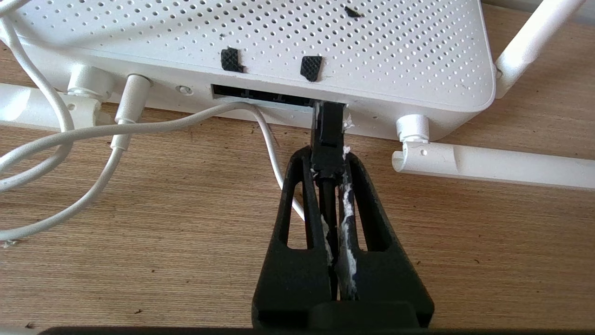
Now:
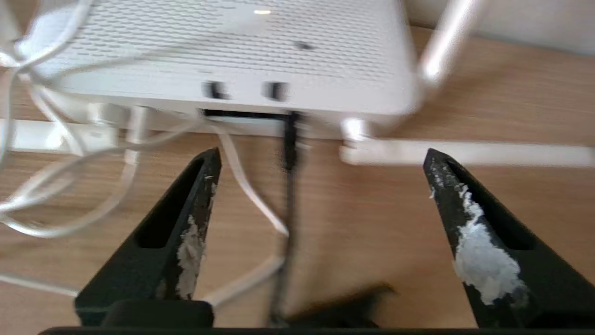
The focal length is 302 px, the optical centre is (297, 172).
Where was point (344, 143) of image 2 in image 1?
[391, 144]
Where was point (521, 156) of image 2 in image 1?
out of view
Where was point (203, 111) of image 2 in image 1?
[214, 88]
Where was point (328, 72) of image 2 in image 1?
[382, 49]
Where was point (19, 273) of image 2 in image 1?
out of view
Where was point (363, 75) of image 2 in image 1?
[426, 57]
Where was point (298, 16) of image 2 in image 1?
out of view
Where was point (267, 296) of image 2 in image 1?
out of view
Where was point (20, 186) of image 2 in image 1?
out of view
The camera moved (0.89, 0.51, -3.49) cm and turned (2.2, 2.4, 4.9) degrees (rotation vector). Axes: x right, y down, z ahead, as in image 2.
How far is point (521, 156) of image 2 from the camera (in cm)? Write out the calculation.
Match in image 1: out of view, so can't triangulate
Estimated depth ≈ 21.1 cm
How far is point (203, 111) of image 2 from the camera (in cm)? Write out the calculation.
Match in image 1: (214, 88)
Lens distortion: small
Without the rotation = (214, 88) rotated by (-2.2, -2.4, -4.9) degrees = (195, 107)
Parallax in x = 195 − 203 = -8 px, too small to triangulate
Estimated depth ≈ 16.1 cm
